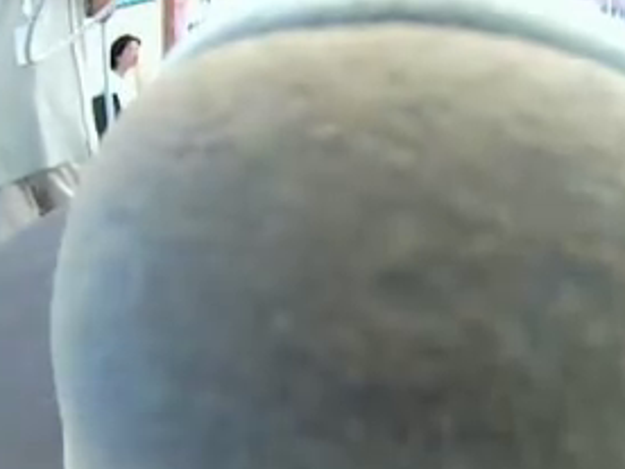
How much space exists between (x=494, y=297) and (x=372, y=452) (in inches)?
0.62

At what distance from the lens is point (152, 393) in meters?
0.040

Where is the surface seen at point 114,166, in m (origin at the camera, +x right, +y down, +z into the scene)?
(-0.021, -0.008, 0.046)

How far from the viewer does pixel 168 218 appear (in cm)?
4.1

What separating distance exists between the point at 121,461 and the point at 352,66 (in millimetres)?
43

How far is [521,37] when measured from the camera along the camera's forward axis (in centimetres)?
4.0

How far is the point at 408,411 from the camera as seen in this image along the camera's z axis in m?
0.035

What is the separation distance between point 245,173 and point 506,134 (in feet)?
0.070

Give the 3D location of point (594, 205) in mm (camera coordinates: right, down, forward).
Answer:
(23, -3, 34)

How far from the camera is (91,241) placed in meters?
0.045

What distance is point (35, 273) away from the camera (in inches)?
13.56

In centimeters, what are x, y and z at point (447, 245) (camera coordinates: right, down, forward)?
(1.0, 0.1, 3.6)

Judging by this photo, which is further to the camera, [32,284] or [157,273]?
[32,284]

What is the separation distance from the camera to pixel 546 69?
0.037 m

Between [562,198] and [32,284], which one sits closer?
[562,198]

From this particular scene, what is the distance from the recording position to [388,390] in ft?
0.115

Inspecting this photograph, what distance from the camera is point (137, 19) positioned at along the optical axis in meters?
3.601

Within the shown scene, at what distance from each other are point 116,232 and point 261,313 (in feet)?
0.057

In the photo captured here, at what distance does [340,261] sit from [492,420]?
0.017 m

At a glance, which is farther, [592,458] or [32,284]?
[32,284]
